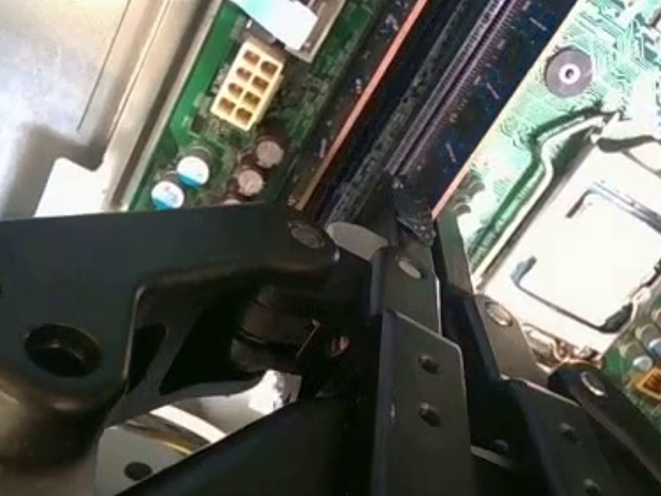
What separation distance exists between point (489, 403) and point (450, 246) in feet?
0.163

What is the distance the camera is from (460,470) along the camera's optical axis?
7.6 cm

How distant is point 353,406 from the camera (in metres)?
0.088

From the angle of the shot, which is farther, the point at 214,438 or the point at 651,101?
the point at 214,438

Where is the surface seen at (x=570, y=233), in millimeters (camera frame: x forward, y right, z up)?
(186, 65, 4)

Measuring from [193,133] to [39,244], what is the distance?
9.8cm

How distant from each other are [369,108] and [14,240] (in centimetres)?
10.2

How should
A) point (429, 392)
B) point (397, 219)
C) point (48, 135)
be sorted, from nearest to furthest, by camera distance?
1. point (429, 392)
2. point (397, 219)
3. point (48, 135)

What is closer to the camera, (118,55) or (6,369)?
(6,369)

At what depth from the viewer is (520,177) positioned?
182mm

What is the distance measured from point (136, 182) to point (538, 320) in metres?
0.119

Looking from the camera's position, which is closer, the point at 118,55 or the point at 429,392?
the point at 429,392

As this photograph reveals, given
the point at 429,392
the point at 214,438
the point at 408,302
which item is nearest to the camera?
the point at 429,392

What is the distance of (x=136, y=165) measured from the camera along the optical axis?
194mm

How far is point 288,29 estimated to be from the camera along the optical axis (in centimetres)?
14.6

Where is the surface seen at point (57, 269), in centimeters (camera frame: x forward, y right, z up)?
(8.2, -3.1, -0.2)

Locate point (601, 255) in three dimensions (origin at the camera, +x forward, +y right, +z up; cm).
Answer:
(18.8, 7.5, -0.2)

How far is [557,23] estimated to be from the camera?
0.153m

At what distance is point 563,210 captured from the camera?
0.183 metres

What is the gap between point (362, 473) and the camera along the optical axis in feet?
0.239

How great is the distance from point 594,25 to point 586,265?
64 millimetres

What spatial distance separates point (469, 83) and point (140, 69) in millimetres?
85

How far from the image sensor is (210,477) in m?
0.070
